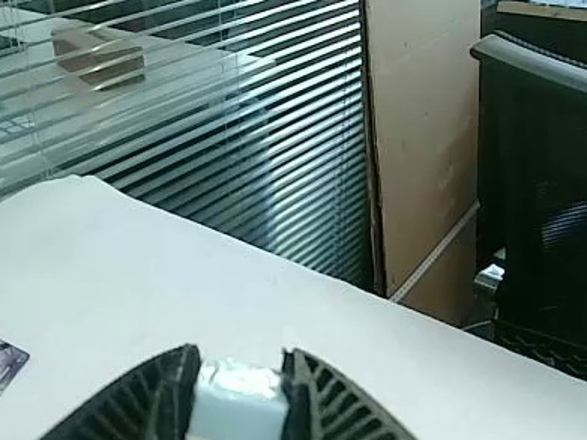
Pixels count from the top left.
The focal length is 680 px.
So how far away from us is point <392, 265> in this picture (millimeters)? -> 1232 mm.
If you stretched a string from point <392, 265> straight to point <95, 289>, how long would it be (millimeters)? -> 744 mm.
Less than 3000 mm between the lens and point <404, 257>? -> Yes.
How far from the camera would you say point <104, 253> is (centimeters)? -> 62.5 cm.
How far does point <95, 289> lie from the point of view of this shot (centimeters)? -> 57.7 cm.
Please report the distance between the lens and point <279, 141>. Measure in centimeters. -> 110.2 cm.
